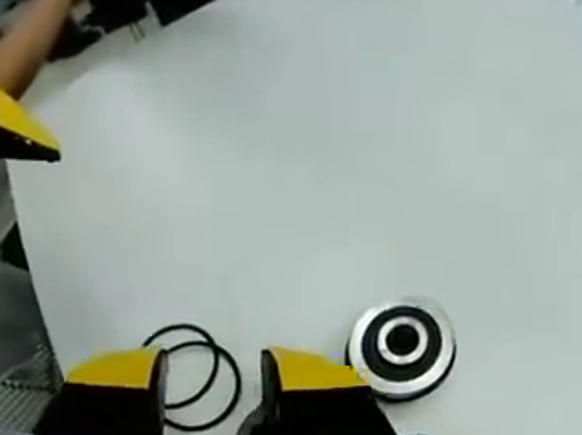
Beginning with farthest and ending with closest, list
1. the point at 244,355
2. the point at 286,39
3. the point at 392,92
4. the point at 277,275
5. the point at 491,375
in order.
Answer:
1. the point at 286,39
2. the point at 392,92
3. the point at 277,275
4. the point at 244,355
5. the point at 491,375

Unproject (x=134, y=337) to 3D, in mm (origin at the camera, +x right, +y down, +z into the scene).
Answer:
(-77, 64, 181)

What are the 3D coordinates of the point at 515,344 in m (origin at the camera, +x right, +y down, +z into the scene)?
(0.100, 0.058, 0.143)

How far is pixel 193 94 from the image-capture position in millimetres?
333

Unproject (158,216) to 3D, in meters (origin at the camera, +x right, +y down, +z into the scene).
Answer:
(-0.084, 0.001, 0.237)

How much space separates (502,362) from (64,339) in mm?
219

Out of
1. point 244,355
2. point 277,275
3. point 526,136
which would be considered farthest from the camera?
point 526,136

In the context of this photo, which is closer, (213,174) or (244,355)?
(244,355)

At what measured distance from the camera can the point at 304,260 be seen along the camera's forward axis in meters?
0.196

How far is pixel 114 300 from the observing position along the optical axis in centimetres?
19.8

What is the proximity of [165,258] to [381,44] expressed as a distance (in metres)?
0.266

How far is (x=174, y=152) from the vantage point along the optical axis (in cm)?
27.8

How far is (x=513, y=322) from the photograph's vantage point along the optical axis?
5.90 inches

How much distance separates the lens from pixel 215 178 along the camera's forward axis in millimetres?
251

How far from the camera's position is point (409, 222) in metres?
0.198

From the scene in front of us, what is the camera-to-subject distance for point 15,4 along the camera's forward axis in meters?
2.502

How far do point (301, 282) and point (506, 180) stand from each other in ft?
0.429

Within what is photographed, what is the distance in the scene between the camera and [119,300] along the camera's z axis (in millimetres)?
197

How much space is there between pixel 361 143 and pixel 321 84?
0.082 metres

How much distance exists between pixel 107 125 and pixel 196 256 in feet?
0.676

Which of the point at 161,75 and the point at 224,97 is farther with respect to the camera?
the point at 161,75

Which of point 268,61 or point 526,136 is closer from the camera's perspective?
point 526,136

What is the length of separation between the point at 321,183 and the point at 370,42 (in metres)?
0.185
